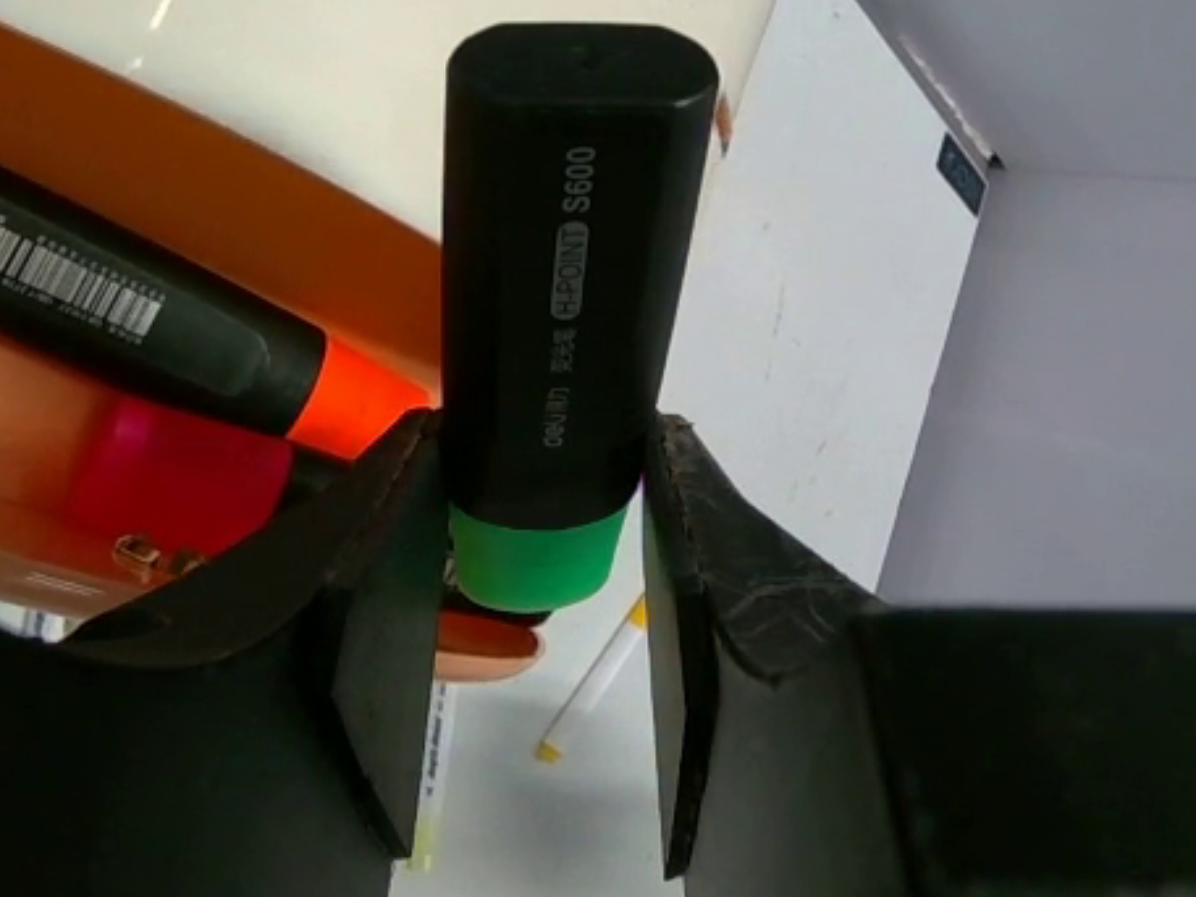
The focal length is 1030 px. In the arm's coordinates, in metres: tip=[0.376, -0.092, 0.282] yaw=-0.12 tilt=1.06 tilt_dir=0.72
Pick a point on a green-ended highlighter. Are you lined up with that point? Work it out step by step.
Green-ended highlighter: pixel (578, 124)
Spot straight below the gripper: (261, 363)
Gap right in the image: about -0.034 m (measured in the arm's xy plane; from this camera angle, the point appears right of the landing spot)
Gap up in the image: about 0.043 m
Image right, in the arm's axes = (cos(yaw), sin(yaw)) = (cos(-0.12), sin(-0.12)) = (0.993, -0.120)
Image up, in the arm's axes = (-sin(yaw), cos(yaw)) = (0.120, 0.993)
Move = gap right * image right + gap up * image up = -0.034 * (0.993, -0.120) + 0.043 * (0.120, 0.993) = (-0.029, 0.047) m
New position = tip + move = (0.376, -0.092) + (-0.029, 0.047) = (0.347, -0.045) m
Distance to move = sqrt((-0.029)^2 + 0.047^2) = 0.055 m
Lined up (within 0.02 m)? 0.055 >= 0.02, so no
